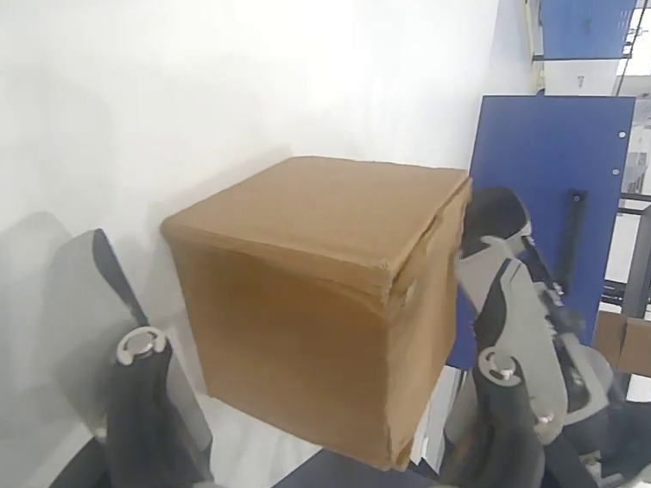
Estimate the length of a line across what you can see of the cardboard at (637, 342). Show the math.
Real size ≈ 8.6 cm
Edges: (631, 373), (643, 320)
Size in the image = √((643 - 631)² + (373 - 320)²) = 54 px
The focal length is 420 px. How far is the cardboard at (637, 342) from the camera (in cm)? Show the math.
Depth = focal length × real size / size in the image = 420 × 8.6 / 54 = 66.9 cm
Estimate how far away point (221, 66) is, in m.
0.146
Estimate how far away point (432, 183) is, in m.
0.150
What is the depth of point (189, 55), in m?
0.133
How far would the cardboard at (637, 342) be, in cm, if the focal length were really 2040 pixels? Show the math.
Depth = focal length × real size / size in the image = 2040 × 8.6 / 54 = 324.9 cm
